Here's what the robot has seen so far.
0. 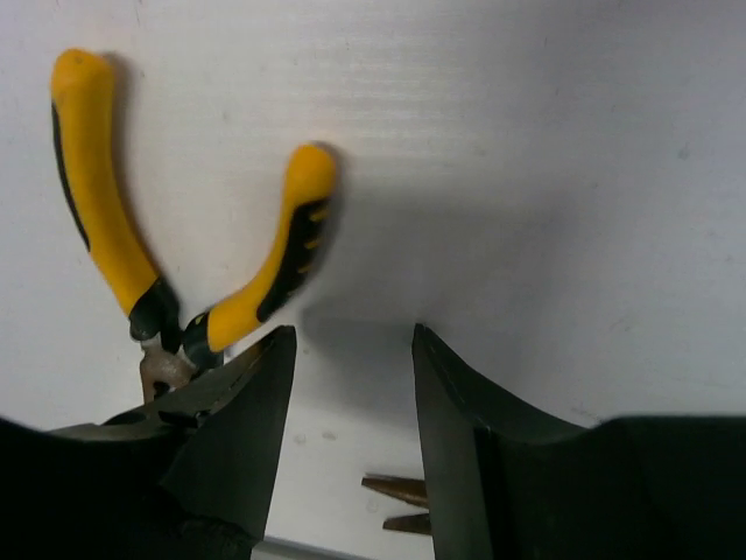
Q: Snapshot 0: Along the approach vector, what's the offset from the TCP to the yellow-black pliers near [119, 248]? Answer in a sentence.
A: The along-axis distance from the fingertips to the yellow-black pliers near [119, 248] works out to 1.5 centimetres.
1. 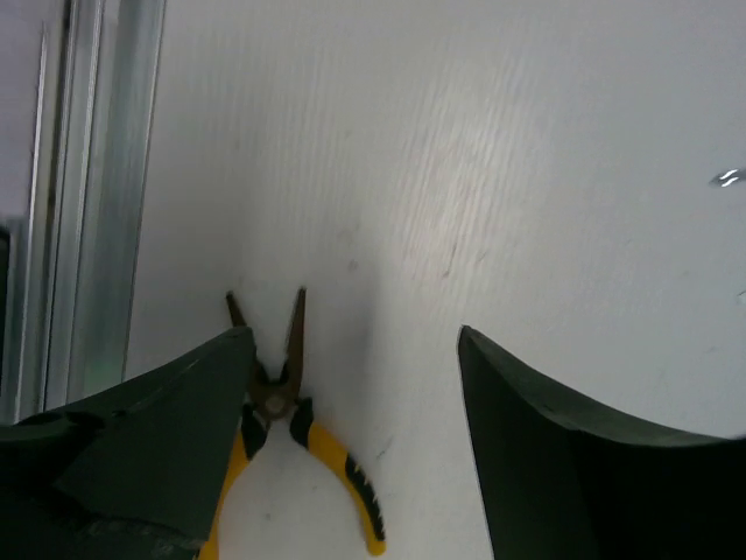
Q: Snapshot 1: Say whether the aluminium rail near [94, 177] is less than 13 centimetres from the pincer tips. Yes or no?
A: no
